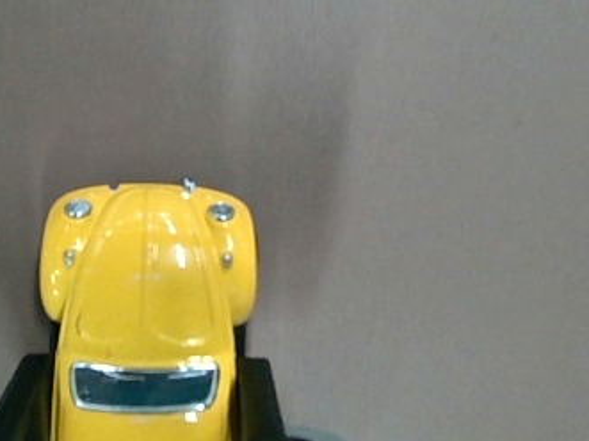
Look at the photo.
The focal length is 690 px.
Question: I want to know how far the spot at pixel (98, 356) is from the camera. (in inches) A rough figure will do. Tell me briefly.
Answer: About 5in.

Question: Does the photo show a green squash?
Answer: no

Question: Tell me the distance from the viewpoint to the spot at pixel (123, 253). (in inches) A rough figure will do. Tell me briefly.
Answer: Roughly 5in from the viewpoint.

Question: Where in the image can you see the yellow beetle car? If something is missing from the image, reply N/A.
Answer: (139, 383)

